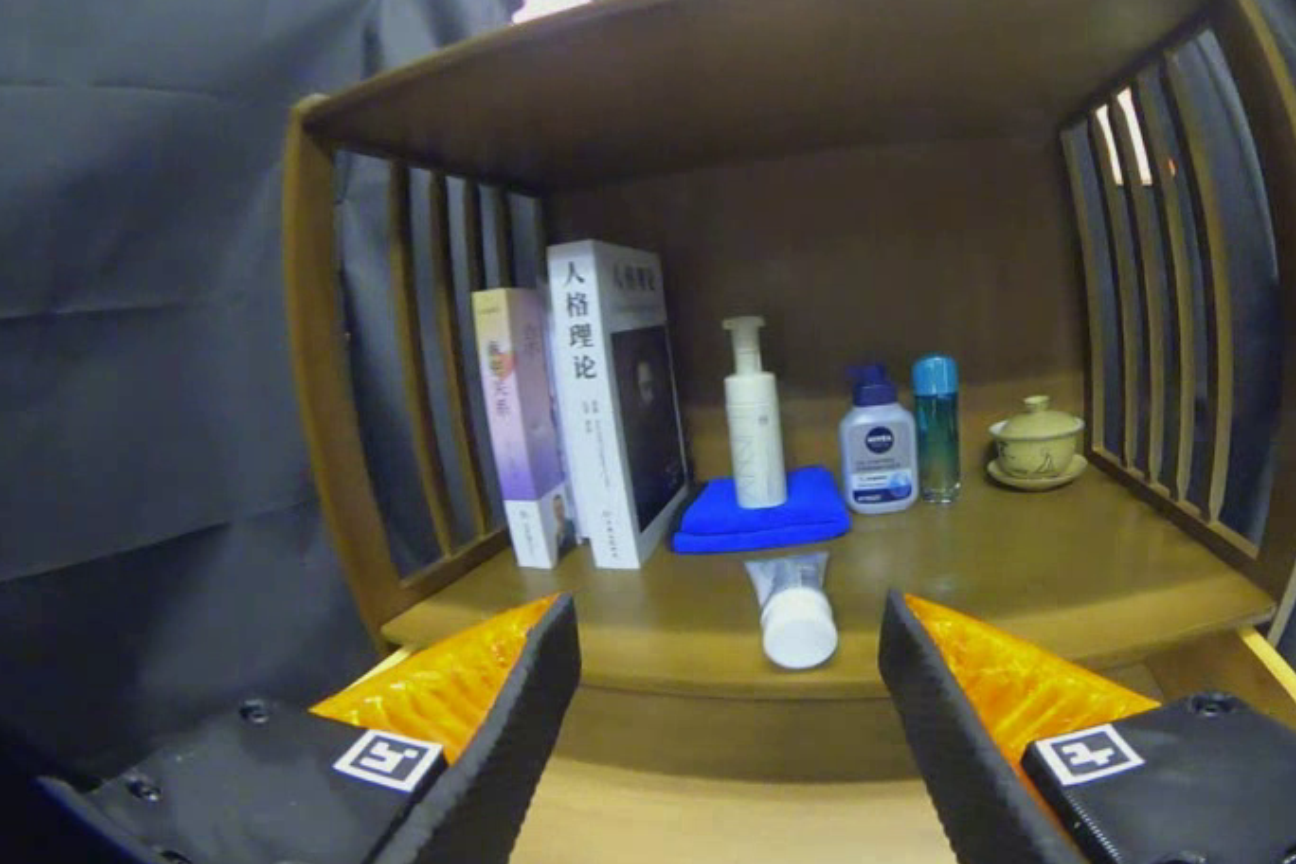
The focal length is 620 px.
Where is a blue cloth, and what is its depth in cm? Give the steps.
Pixel: (811, 518)
Edge pixels: (681, 523), (841, 499)
Size in the image = √((841 − 681)² + (523 − 499)²) = 162 px
Physical size ≈ 12.6 cm
Depth = focal length × physical size ÷ size in the image = 620 × 12.6 ÷ 162 = 48.2 cm
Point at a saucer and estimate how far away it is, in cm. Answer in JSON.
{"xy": [1031, 484], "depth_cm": 47.6}
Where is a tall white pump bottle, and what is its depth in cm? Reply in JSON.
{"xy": [753, 417], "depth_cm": 50.3}
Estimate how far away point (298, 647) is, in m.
0.645
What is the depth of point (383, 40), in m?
0.947
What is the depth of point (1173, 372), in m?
0.370
